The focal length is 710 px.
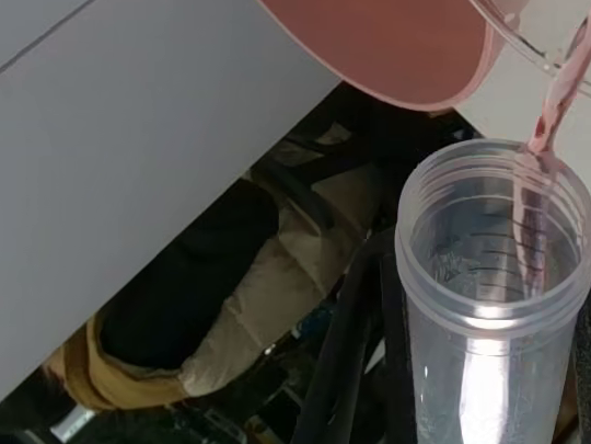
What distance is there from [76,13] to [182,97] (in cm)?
15.8

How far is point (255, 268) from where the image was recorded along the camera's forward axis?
1.139m

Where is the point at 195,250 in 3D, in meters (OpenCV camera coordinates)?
(-0.140, 0.044, 1.085)

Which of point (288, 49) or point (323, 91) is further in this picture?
point (323, 91)

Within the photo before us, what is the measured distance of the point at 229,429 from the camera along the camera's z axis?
10.599 ft

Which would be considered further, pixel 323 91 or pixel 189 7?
pixel 323 91

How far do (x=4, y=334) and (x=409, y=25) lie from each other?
47.8 cm

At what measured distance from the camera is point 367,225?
1.198 metres

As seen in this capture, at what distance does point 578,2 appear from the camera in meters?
0.270

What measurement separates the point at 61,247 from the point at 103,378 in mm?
563

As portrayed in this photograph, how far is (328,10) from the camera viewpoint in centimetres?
28.5

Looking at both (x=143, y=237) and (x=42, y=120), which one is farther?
(x=143, y=237)

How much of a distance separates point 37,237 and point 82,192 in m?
0.045

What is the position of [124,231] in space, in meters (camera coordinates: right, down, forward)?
(-0.145, 0.010, 0.660)

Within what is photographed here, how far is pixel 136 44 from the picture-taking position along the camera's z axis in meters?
0.478

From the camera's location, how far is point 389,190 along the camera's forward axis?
120.8 centimetres

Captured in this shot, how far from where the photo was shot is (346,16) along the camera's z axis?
0.926 ft

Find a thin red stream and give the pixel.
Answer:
[579,70]
